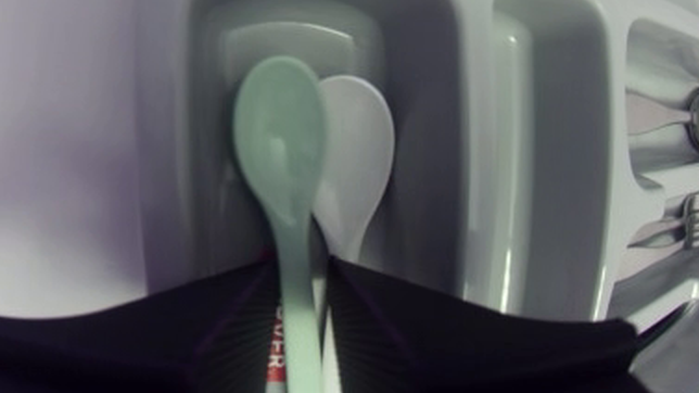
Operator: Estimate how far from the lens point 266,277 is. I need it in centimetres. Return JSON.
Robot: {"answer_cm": 8.6}
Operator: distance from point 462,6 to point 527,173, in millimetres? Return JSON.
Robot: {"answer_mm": 66}
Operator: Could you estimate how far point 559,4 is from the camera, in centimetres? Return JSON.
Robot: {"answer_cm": 9.7}
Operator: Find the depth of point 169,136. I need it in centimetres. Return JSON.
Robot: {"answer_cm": 7.4}
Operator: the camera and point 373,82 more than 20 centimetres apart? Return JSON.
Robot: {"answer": false}
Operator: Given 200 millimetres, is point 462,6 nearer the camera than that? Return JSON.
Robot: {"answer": true}
